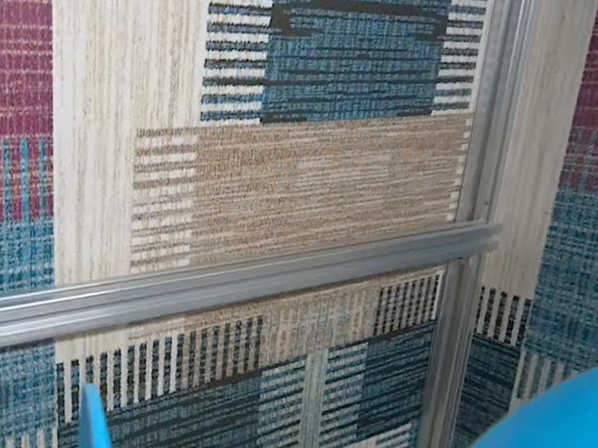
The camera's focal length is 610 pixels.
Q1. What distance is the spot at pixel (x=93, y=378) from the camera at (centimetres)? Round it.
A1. 53 centimetres

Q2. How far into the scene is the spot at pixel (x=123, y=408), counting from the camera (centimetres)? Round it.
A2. 57 centimetres

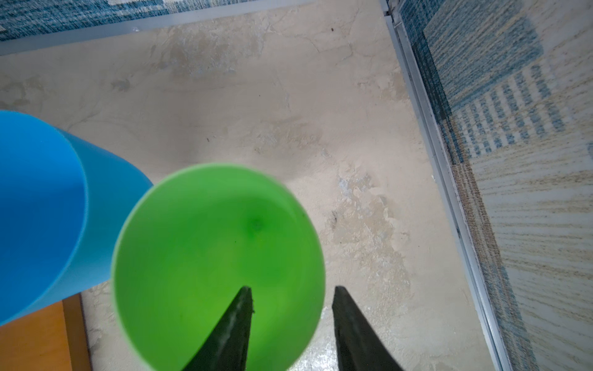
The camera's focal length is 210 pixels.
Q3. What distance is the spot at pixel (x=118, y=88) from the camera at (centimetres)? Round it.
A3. 27 centimetres

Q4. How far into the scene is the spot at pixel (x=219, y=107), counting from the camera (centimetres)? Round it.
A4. 27 centimetres

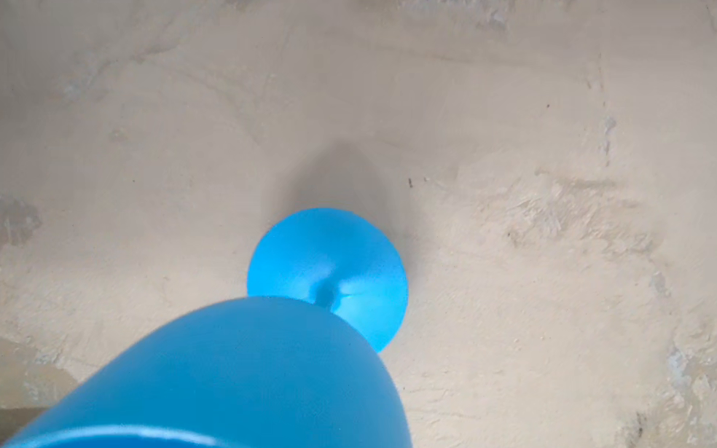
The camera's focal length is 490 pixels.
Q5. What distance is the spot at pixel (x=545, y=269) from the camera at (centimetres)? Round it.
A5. 26 centimetres

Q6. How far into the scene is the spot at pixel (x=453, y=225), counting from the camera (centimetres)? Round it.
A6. 27 centimetres

